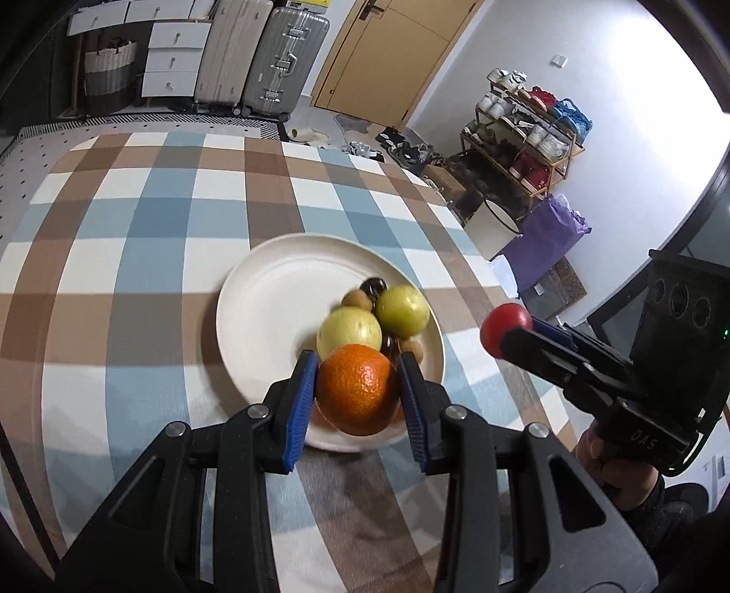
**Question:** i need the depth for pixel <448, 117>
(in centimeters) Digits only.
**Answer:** 237.2

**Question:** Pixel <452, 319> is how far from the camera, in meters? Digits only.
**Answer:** 0.373

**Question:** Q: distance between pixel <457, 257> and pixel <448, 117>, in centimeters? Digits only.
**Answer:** 262.0

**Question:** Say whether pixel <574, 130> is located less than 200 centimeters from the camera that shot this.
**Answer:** Yes

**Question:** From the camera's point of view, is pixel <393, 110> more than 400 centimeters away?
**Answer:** No

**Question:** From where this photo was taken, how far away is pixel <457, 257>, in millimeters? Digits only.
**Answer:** 485

